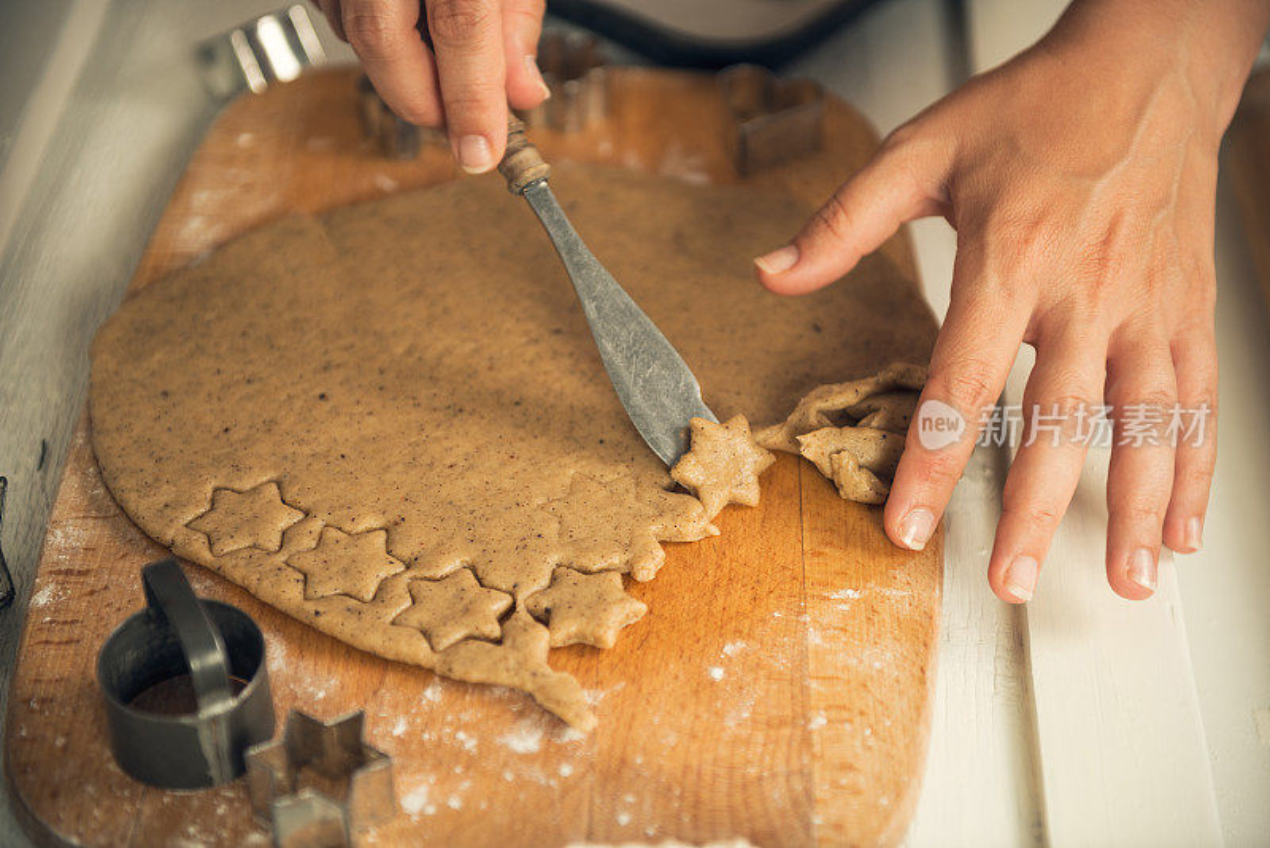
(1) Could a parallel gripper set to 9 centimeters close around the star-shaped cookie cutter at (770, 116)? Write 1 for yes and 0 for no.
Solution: 1
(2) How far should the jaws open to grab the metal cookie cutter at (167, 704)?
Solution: 5.8 centimeters
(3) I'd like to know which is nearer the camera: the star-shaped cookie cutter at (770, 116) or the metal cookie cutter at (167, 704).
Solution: the metal cookie cutter
